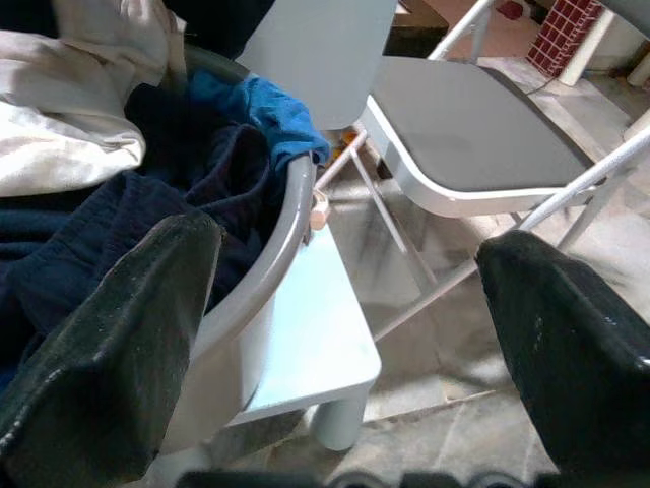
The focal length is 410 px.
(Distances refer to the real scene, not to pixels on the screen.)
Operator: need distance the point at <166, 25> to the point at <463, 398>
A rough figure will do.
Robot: 81 centimeters
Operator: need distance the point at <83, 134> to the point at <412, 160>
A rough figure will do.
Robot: 46 centimeters
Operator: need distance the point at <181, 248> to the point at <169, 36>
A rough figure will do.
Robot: 26 centimeters
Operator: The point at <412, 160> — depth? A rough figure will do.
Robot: 59 centimeters
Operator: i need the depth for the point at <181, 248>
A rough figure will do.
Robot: 8 centimeters
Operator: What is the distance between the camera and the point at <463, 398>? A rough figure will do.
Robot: 82 centimeters
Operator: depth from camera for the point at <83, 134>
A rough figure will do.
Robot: 21 centimeters
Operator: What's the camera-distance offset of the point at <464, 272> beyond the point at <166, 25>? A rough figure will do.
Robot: 37 centimeters
